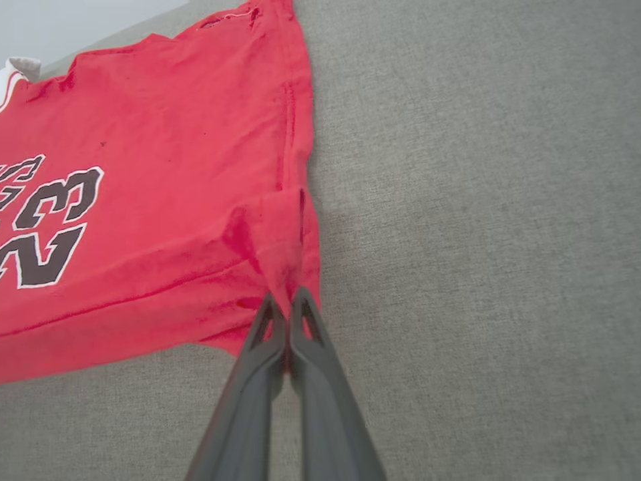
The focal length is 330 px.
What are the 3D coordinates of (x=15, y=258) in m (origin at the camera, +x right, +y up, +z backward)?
(-0.198, -0.012, -0.188)

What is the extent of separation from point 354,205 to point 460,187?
5.4cm

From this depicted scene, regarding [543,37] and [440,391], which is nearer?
[440,391]

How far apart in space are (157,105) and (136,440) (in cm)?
21.5

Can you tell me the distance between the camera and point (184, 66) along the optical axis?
0.24 m

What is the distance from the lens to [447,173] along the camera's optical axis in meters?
0.18

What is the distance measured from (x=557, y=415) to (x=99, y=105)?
335mm

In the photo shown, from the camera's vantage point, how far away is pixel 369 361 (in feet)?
0.52

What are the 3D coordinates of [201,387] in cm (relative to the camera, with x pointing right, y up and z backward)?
(-6.3, -7.8, -16.8)

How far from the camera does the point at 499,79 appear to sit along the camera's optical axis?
0.658ft

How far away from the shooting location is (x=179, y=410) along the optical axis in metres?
0.17

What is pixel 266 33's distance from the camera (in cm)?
23.7

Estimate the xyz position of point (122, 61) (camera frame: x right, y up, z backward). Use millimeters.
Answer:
(-163, 149, -251)

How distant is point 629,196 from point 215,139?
216 mm

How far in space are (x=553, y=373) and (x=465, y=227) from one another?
71mm

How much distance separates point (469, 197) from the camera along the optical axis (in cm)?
17.6

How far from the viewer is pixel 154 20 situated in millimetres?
328

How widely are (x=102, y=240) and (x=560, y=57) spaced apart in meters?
0.29

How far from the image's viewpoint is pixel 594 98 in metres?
0.19
